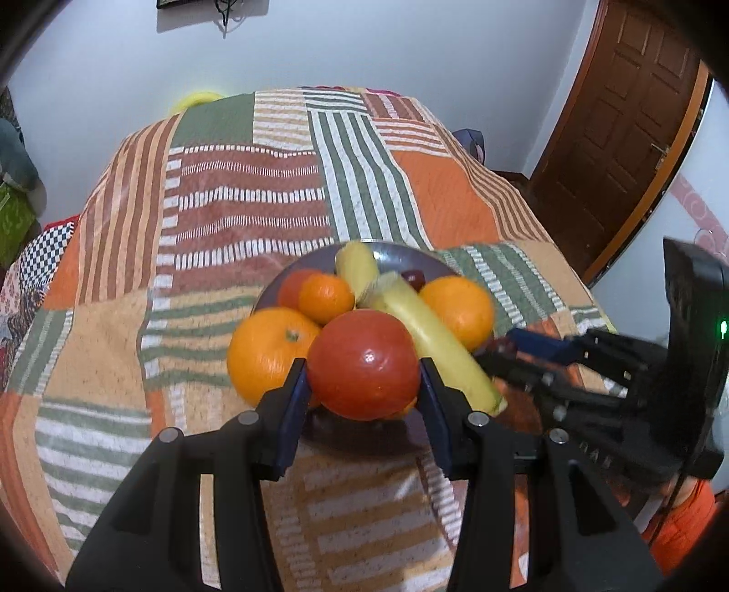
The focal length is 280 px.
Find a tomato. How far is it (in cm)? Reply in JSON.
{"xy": [363, 364], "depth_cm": 9.3}
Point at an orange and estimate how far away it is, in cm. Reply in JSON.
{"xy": [325, 294], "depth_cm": 15.9}
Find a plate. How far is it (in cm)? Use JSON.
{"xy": [327, 430], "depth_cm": 16.2}
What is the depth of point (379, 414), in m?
0.096
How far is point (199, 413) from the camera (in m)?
0.148
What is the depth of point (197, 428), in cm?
14.2
